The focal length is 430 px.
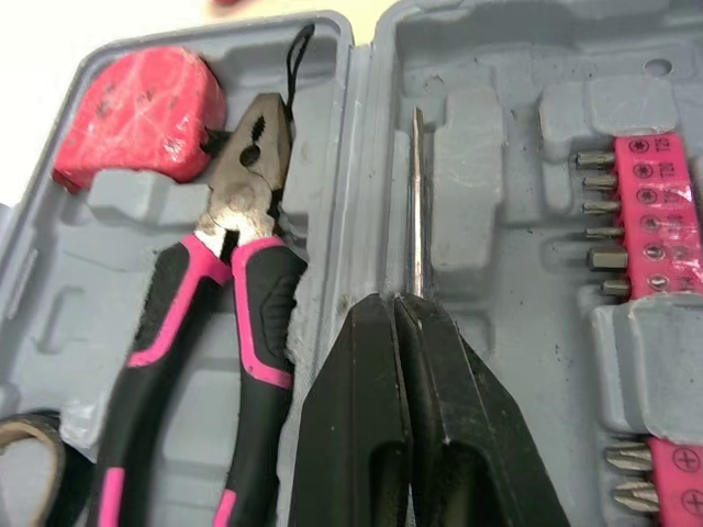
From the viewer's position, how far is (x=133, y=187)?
149mm

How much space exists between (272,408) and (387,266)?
1.88 inches

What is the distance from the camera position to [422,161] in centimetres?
12.8

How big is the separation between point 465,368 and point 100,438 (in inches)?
4.19

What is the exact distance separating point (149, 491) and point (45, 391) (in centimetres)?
5.1

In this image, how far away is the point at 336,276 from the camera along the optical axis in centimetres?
11.8

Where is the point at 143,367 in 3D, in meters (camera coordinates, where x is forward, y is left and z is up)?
(0.121, 0.059, -0.029)

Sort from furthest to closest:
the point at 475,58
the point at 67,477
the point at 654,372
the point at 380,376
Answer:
the point at 475,58, the point at 67,477, the point at 654,372, the point at 380,376

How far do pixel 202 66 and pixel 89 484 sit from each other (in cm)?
14.4

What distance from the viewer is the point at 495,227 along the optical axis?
117 mm

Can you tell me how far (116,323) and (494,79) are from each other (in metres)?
0.144

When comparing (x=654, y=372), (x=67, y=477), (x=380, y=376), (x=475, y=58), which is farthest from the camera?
(x=475, y=58)

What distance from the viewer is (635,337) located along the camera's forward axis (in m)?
0.096

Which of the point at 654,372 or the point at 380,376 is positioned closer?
the point at 380,376

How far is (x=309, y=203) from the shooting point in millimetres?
131

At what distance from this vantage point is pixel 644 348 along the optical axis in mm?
95

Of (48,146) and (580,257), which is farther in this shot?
(48,146)

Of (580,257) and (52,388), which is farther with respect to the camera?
(52,388)

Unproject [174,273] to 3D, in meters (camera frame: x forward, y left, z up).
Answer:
(0.129, 0.054, -0.003)

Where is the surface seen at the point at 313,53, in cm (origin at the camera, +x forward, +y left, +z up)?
(15.9, 1.5, 7.8)

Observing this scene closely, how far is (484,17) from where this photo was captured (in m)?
0.142

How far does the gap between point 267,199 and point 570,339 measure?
94mm

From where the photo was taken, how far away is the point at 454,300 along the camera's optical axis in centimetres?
11.5
